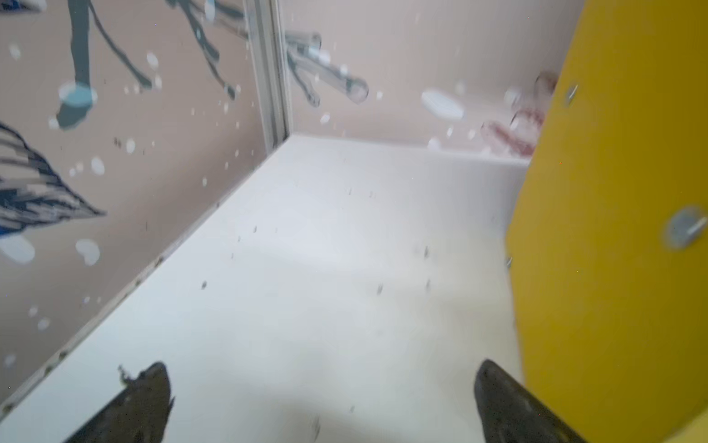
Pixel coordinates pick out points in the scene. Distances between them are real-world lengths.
1. Q: distance between the point at 106,33 and the point at 457,55? No need to be exact.
42 centimetres
2. Looking at this photo, would you say the point at 401,356 is nearer to the camera than the point at 617,185? (Y/N)
N
3. How far does the camera sit from the point at 106,33? No need to be exact.
25 centimetres
4. From this vantage point, how far off is the point at 649,177? No need to be exact.
12 centimetres
